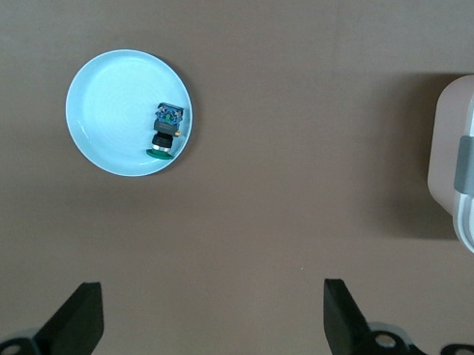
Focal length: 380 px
Input: Is the light blue plate at (111, 103) inside 200 millimetres of the manipulator's finger tips?
Output: No.
